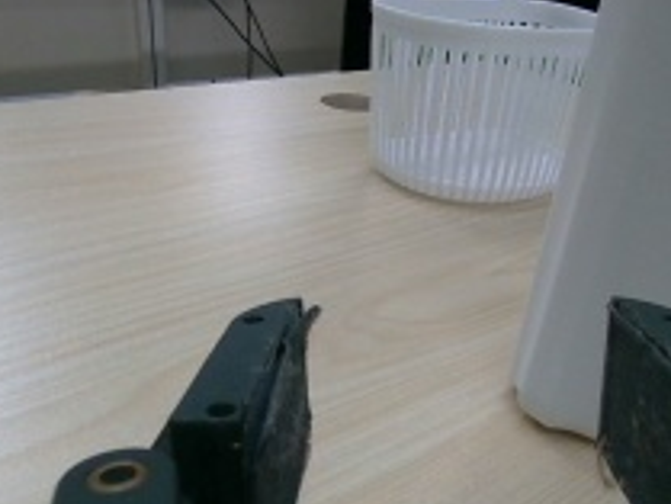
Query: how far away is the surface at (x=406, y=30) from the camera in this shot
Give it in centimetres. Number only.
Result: 35.6
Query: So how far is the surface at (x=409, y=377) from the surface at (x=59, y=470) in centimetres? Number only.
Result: 11.4
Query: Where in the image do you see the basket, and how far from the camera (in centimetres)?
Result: (x=476, y=101), 35.2 centimeters
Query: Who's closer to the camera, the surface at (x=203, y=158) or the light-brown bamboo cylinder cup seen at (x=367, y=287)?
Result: Not in this picture
